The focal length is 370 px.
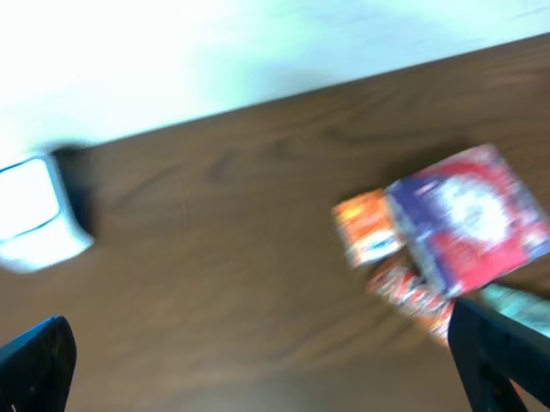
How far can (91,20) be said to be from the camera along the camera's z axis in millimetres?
341

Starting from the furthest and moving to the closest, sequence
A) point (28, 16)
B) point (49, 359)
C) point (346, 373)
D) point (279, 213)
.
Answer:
point (279, 213) > point (346, 373) > point (28, 16) > point (49, 359)

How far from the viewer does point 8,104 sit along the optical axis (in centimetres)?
41.3

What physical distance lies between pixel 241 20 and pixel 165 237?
277mm

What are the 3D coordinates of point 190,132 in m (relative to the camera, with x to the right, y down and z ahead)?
(-0.122, -0.107, 0.529)

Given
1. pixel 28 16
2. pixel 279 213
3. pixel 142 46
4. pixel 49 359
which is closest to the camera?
pixel 49 359

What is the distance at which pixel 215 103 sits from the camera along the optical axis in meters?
0.50

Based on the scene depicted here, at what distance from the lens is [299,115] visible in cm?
52.2

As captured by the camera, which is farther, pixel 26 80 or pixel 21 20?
pixel 26 80

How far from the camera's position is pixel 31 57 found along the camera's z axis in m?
0.36

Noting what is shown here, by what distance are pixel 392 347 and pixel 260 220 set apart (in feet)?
0.69

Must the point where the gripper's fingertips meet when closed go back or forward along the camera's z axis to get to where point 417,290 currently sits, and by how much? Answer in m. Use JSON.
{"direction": "forward", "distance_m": 0.312}

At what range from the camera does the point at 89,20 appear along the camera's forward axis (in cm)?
34.1

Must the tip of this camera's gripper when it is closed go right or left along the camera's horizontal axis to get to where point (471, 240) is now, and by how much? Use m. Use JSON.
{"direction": "right", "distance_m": 0.205}

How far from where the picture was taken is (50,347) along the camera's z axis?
7.9cm

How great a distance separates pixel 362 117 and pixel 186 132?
248mm

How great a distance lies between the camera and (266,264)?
1.501ft

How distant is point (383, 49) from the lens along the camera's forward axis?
48.3cm

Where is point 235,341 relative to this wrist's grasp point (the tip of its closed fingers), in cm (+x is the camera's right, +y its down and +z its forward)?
(-4.0, 12.4, 33.6)

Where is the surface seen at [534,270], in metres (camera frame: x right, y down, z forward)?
(0.287, 0.072, 0.429)

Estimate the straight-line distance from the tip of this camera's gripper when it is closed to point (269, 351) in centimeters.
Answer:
35.4

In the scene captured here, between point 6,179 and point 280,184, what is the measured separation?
0.34 m

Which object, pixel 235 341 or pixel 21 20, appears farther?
pixel 235 341

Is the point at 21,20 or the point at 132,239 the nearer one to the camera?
the point at 21,20

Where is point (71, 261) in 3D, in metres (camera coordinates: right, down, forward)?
(-0.273, 0.074, 0.480)

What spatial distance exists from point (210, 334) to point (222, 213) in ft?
0.50

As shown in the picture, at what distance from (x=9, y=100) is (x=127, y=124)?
0.14 meters
